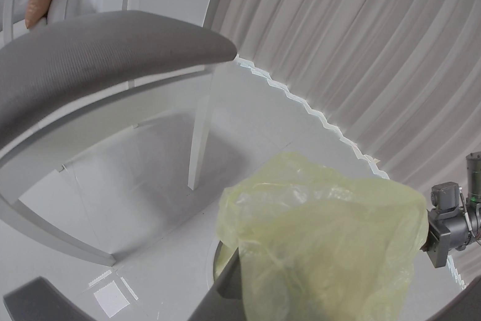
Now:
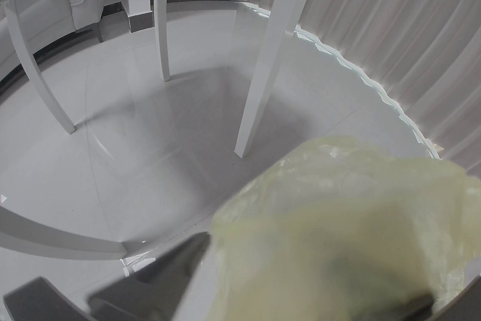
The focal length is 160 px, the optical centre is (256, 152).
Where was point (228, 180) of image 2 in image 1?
[183, 206]
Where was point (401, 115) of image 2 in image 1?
[340, 138]
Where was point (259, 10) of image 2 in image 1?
hidden
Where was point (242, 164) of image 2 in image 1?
[194, 195]
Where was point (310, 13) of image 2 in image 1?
[263, 51]
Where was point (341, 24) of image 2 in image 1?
[288, 61]
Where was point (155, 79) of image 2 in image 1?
[126, 126]
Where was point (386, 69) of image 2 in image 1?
[327, 99]
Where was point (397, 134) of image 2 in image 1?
[334, 156]
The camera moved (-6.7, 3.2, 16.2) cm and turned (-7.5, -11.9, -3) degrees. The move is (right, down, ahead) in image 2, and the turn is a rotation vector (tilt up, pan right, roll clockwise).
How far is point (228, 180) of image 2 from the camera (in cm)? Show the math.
Same point in image 1: (183, 206)
Lens distortion: too large to triangulate
Depth by eye ≈ 34.5 cm
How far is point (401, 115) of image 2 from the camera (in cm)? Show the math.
Same point in image 1: (340, 138)
Lens distortion: too large to triangulate
Depth by eye ≈ 86.3 cm
